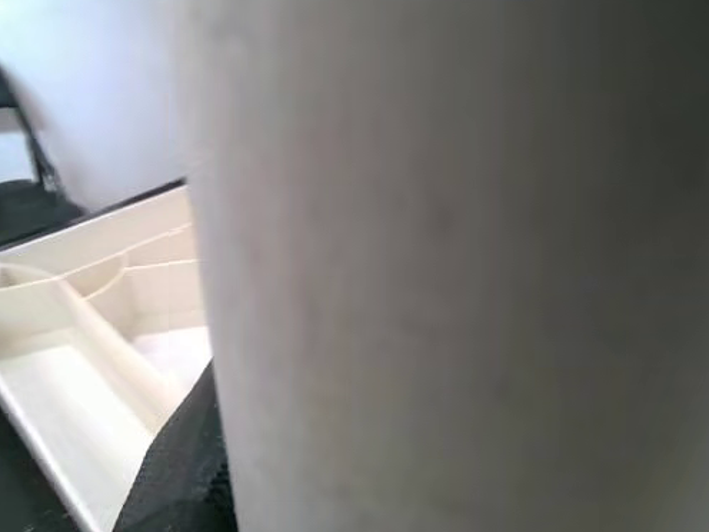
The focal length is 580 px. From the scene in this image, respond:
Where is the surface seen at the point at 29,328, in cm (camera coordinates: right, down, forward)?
(-17.8, 3.4, 31.5)

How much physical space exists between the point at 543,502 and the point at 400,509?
0.013 metres

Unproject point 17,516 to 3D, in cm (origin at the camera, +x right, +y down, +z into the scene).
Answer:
(-14.4, 10.7, 24.8)

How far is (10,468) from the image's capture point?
26.2 centimetres

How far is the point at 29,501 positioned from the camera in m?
0.249

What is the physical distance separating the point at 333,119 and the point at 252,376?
0.027 metres

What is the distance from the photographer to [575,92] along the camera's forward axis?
39 millimetres

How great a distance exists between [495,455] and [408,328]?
0.047 feet

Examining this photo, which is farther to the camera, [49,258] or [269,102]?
[49,258]

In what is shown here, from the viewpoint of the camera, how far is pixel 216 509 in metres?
0.063

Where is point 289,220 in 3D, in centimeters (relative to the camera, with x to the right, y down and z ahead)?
(-0.5, -0.4, 4.6)

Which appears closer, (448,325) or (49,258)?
(448,325)

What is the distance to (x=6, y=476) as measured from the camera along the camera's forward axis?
26.0 cm

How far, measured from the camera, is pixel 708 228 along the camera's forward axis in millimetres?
42

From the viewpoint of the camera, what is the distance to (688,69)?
1.49 inches

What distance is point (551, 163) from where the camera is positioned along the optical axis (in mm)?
40

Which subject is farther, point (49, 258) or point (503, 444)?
point (49, 258)

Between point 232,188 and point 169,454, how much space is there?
0.035m

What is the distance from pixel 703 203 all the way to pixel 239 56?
0.118 ft

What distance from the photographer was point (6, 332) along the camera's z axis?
31.2 centimetres

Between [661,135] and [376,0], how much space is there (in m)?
0.022
